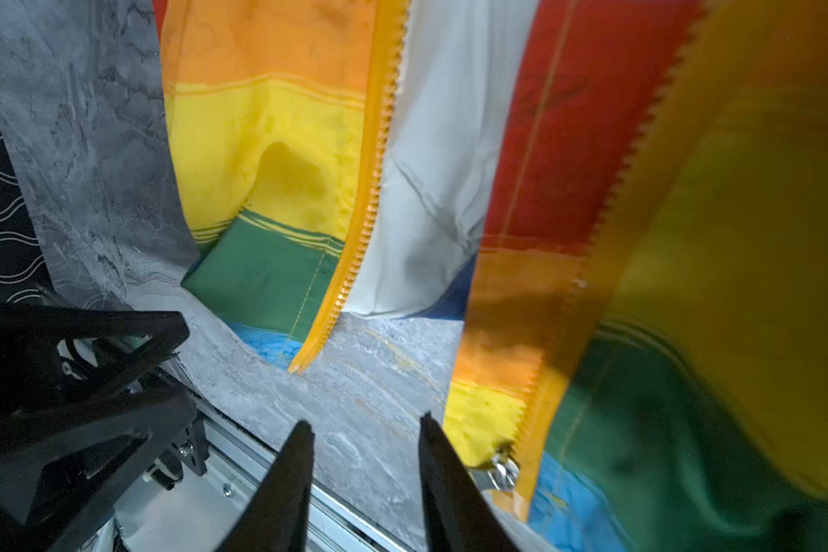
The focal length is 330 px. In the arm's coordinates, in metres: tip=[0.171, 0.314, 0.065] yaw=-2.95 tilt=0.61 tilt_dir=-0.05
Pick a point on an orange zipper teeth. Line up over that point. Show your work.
Orange zipper teeth: at (388, 2)
Spot straight below the gripper: (437, 342)
Error right in the image ≈ -0.014 m
Error up in the image ≈ 0.110 m
Image right, in the arm's axes = (cos(yaw), sin(yaw)) = (cos(-2.95), sin(-2.95)) = (-0.982, -0.190)
Image up, in the arm's axes = (-sin(yaw), cos(yaw)) = (0.190, -0.982)
Move = error right · image right + error up · image up = -0.014 · (-0.982, -0.190) + 0.110 · (0.190, -0.982) = (0.035, -0.105) m
New position = tip + move = (0.171, 0.314) + (0.035, -0.105) = (0.206, 0.209) m
Length of the move = √(0.035² + (-0.105)²) = 0.111 m
Lined up already (within 0.02 m)? 0.111 ≥ 0.02, so no
